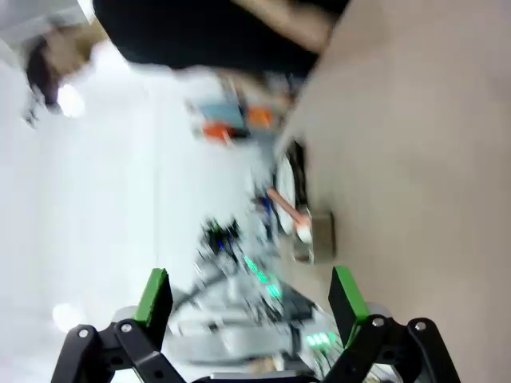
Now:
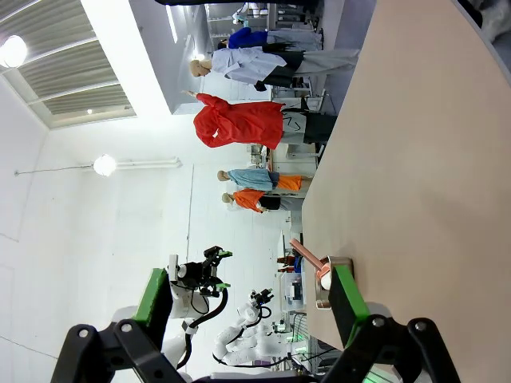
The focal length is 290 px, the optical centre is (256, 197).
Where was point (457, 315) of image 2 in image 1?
[453, 298]
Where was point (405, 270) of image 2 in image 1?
[395, 236]
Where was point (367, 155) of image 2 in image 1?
[357, 104]
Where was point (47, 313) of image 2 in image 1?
[21, 265]
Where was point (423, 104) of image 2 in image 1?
[434, 62]
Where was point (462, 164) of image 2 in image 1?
[478, 139]
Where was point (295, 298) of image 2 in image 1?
[267, 239]
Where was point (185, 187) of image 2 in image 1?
[154, 123]
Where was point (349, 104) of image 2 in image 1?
[338, 47]
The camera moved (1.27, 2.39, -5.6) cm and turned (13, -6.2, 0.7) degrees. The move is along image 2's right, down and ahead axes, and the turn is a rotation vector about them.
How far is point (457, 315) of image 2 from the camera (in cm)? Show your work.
Same point in image 1: (453, 298)
Lens distortion: too large to triangulate
Depth ≈ 24.6 cm
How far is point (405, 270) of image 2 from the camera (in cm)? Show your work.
Same point in image 1: (395, 236)
Lens distortion: too large to triangulate
Depth ≈ 38.3 cm
